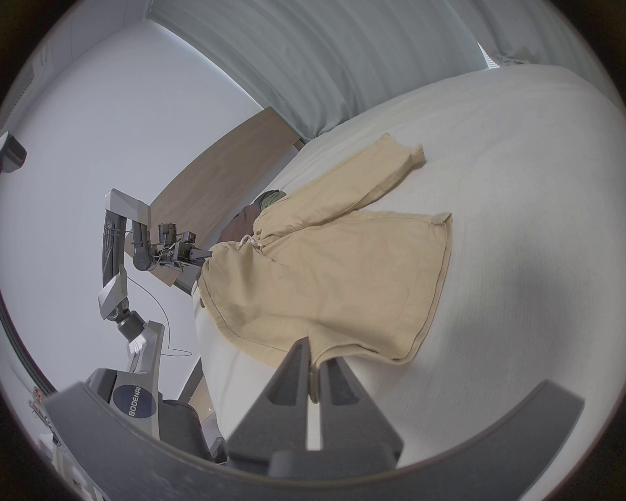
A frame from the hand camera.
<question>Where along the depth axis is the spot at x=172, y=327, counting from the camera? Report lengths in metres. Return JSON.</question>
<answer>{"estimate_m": 0.821}</answer>
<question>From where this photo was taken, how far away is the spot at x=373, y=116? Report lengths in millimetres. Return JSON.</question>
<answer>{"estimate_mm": 655}</answer>
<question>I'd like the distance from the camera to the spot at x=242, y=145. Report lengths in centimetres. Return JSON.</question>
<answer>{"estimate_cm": 103.9}</answer>
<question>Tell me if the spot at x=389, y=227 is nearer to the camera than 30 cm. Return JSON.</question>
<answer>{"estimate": true}</answer>
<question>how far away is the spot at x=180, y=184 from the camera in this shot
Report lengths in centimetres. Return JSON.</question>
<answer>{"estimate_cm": 82.3}</answer>
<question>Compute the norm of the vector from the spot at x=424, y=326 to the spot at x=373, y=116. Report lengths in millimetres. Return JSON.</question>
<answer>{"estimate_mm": 920}</answer>
